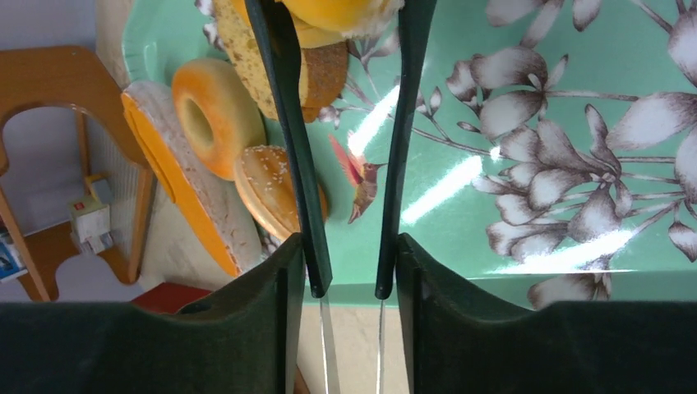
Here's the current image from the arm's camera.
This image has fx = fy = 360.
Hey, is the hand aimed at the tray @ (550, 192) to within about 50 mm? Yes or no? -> No
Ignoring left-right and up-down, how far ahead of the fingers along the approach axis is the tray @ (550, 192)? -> 2.7 cm from the fingertips.
